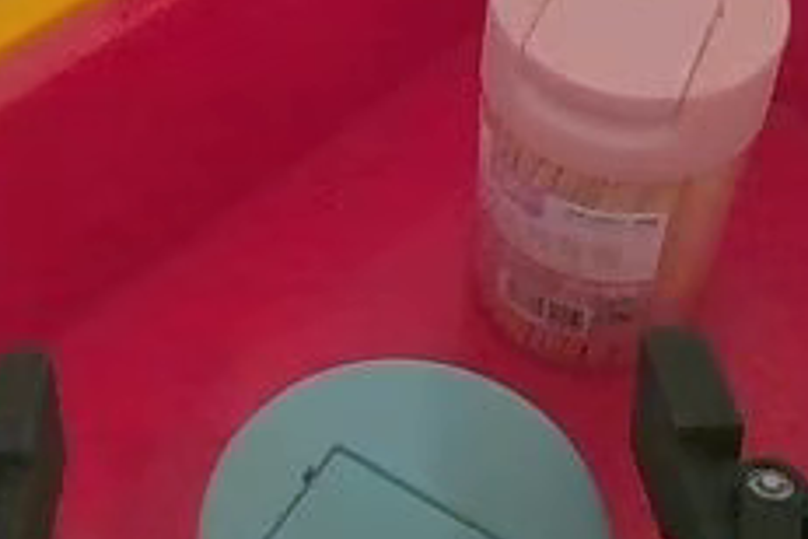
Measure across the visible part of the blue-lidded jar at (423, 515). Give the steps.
True size ≈ 4.8 cm
Edges: (201, 511), (606, 520)
Size in pixels = √((606 − 201)² + (520 − 511)²) = 405 px
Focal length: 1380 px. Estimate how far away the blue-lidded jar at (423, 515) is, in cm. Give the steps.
Depth = focal length × true size ÷ size in pixels = 1380 × 4.8 ÷ 405 = 16.4 cm
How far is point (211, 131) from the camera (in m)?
0.276
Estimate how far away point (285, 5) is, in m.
0.273
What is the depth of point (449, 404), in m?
0.172
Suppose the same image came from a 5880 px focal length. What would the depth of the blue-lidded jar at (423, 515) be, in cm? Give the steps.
Depth = focal length × true size ÷ size in pixels = 5880 × 4.8 ÷ 405 = 69.7 cm
